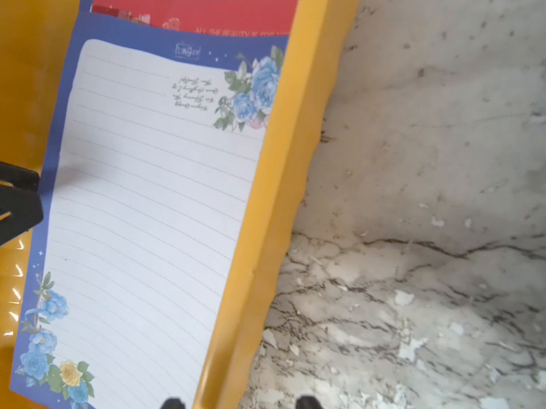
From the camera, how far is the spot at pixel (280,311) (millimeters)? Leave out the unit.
169
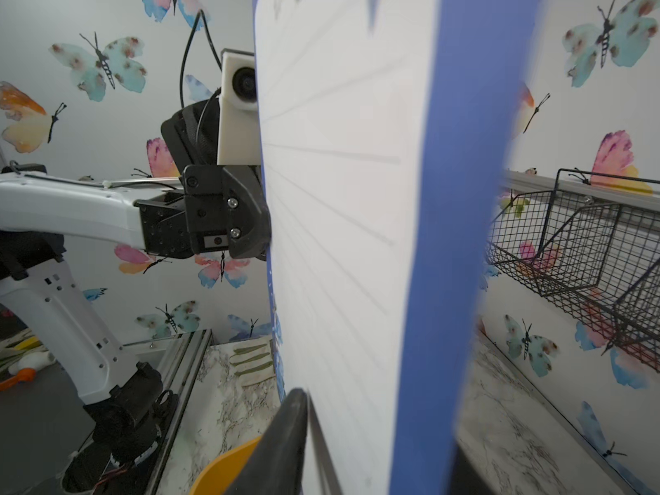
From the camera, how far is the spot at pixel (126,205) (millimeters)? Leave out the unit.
290
